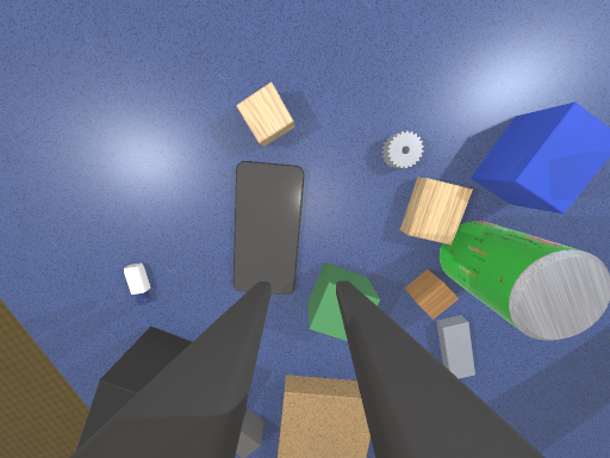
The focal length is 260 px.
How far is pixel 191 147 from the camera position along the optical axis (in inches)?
10.43

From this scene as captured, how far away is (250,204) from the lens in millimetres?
271

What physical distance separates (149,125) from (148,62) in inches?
2.25

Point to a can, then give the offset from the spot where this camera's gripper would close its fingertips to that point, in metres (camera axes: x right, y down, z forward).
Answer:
[528,279], offset (0.161, 0.010, 0.069)

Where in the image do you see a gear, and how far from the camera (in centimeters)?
(409,149), 24.9 centimeters

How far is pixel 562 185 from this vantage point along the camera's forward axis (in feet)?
0.713

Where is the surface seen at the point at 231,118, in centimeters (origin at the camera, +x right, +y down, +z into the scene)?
(-7.4, -11.1, 25.9)

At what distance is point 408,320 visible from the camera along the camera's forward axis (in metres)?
0.315

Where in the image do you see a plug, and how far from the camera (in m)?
[138,283], 0.285 m

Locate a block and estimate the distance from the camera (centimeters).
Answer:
(327, 299), 24.8 centimeters

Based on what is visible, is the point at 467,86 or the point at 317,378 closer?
the point at 467,86

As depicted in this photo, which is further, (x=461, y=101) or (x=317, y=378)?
(x=317, y=378)

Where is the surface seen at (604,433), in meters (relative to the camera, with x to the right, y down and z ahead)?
(0.419, 0.286, 0.359)

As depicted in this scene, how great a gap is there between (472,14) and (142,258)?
1.366ft

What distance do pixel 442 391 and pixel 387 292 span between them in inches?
10.36

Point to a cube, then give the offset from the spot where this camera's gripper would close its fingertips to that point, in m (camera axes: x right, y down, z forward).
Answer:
[266, 115], offset (-0.033, -0.126, 0.109)

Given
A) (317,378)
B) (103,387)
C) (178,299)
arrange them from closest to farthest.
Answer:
1. (103,387)
2. (178,299)
3. (317,378)

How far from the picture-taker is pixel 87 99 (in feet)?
0.832

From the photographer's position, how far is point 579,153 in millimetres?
211

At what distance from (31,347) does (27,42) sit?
5.483 ft

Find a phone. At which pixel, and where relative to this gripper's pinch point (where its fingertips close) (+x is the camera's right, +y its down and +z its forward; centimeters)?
(267, 224), offset (-4.0, -3.1, 16.1)

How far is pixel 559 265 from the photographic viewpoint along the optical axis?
0.181 metres

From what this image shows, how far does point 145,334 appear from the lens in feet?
0.980
